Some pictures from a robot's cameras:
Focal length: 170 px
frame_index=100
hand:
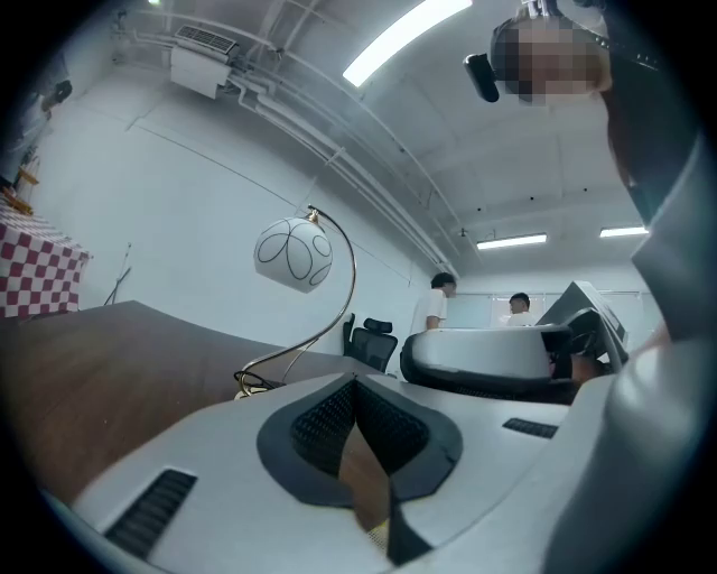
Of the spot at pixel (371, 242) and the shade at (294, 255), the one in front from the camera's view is the shade at (294, 255).
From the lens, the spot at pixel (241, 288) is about 1.5 meters away.
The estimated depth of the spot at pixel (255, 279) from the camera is 1.6 meters.
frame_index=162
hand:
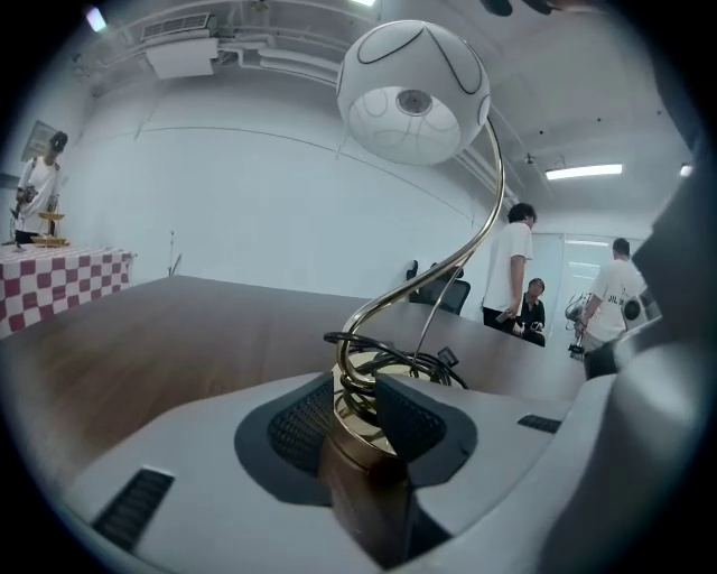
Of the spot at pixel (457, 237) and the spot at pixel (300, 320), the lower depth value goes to the spot at pixel (300, 320).
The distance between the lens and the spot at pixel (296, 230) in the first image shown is 0.2 meters.
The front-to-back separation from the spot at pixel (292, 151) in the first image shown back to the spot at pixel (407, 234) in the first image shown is 0.9 meters.
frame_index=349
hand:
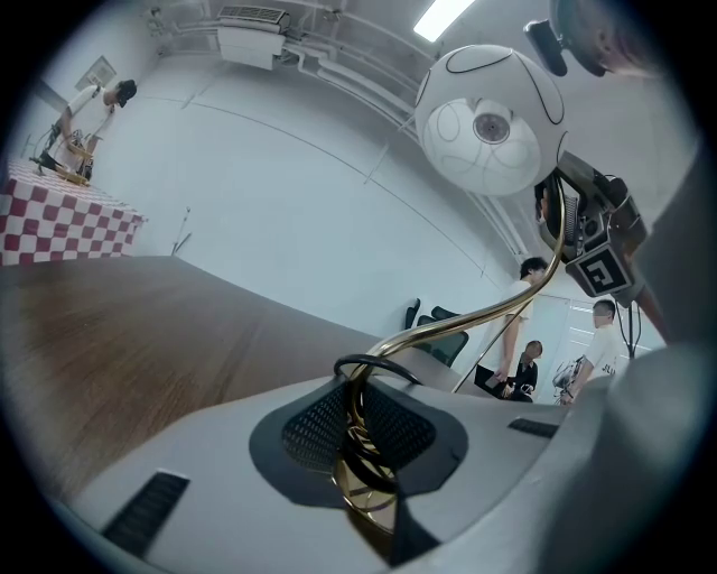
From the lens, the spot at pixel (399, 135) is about 1.8 meters away.
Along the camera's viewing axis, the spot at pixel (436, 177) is 2.0 meters out.
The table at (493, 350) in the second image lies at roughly 0.4 meters from the camera.
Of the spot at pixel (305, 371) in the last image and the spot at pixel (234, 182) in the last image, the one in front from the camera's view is the spot at pixel (305, 371) in the last image.
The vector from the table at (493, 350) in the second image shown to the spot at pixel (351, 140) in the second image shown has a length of 2.2 meters.
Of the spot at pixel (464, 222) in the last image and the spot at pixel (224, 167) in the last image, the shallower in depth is the spot at pixel (224, 167) in the last image.
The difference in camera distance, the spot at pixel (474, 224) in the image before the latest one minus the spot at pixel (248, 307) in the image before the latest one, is 2.2 meters.
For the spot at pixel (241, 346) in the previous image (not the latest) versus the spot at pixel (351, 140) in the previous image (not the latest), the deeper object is the spot at pixel (351, 140) in the previous image (not the latest).
